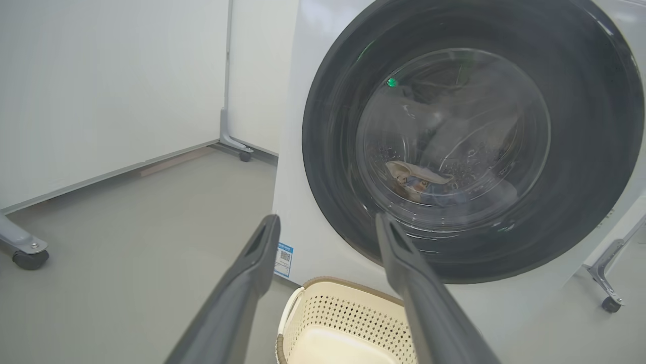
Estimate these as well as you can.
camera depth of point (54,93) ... 54.4 cm
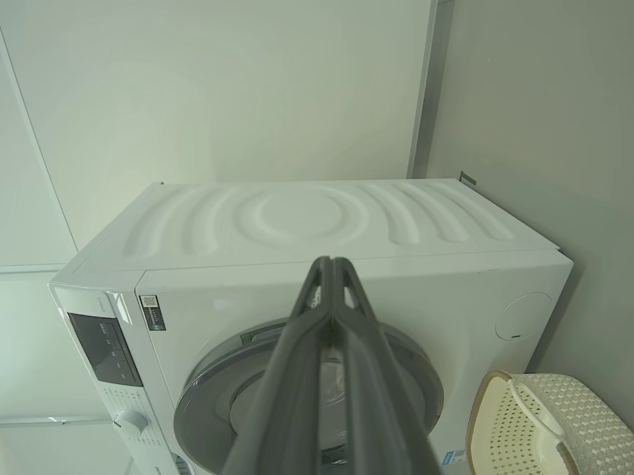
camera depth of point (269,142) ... 92.5 cm
